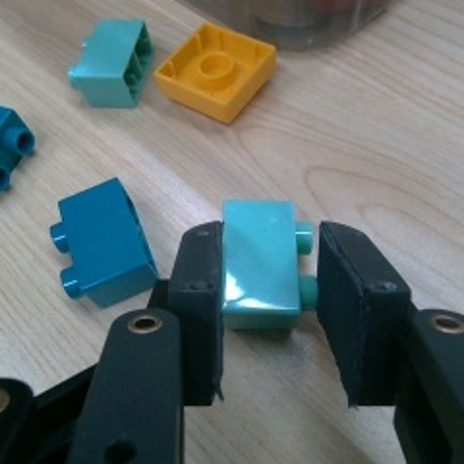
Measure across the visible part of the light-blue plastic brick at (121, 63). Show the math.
Real size ~ 2.8 cm
Endpoints: (78, 63), (149, 63)
Apparent size = 149 - 78 = 71 px
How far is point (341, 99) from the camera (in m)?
0.15
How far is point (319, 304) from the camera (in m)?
0.09
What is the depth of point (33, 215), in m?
0.14
